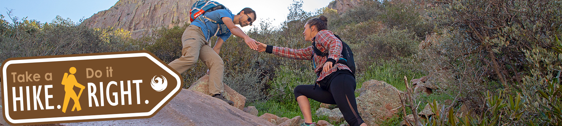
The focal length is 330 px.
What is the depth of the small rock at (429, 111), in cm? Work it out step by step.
Endpoints: (420, 116), (441, 104)
Actual size: about 31.7 cm
Size in the image = sqrt((441 - 420)^2 + (116 - 104)^2) = 24 px
Distance from the camera = focal length * actual size / size in the image = 330 * 31.7 / 24 = 435.9 cm
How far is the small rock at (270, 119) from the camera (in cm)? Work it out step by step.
Endpoints: (263, 114), (281, 122)
Actual size: about 26.8 cm
Size in the image = sqrt((281 - 263)^2 + (122 - 114)^2) = 20 px
Distance from the camera = focal length * actual size / size in the image = 330 * 26.8 / 20 = 442.2 cm
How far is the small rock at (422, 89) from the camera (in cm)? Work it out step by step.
Endpoints: (413, 88), (432, 91)
Actual size: about 33.0 cm
Size in the image = sqrt((432 - 413)^2 + (91 - 88)^2) = 19 px
Distance from the camera = focal length * actual size / size in the image = 330 * 33.0 / 19 = 573.2 cm
